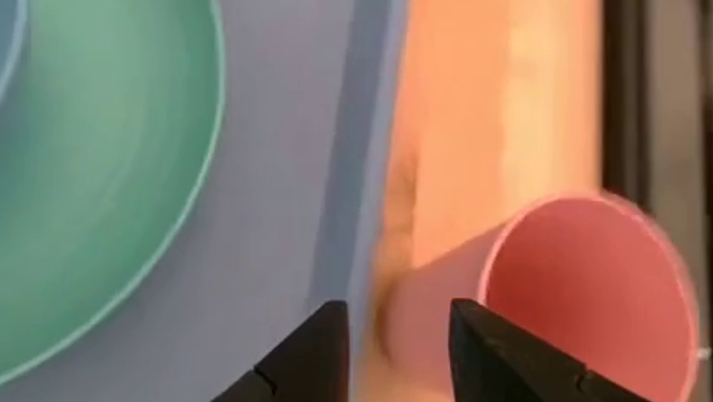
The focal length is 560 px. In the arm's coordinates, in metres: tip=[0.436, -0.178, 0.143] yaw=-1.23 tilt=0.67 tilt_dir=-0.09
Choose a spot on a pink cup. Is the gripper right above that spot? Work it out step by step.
Pink cup: pixel (575, 267)
Where the gripper would land: (258, 344)
Offset right in the image ≈ 0.099 m
Offset up in the image ≈ 0.027 m
Image right, in the arm's axes = (cos(yaw), sin(yaw)) = (cos(-1.23), sin(-1.23)) = (0.334, -0.942)
Image up, in the arm's axes = (-sin(yaw), cos(yaw)) = (0.942, 0.334)
Move = offset right · image right + offset up · image up = 0.099 · (0.334, -0.942) + 0.027 · (0.942, 0.334) = (0.059, -0.084) m
Goal = tip + move = (0.436, -0.178) + (0.059, -0.084) = (0.495, -0.262) m
Length of the move = √(0.059² + (-0.084)²) = 0.103 m
Lined up (within 0.02 m)? 0.103 ≥ 0.02, so no
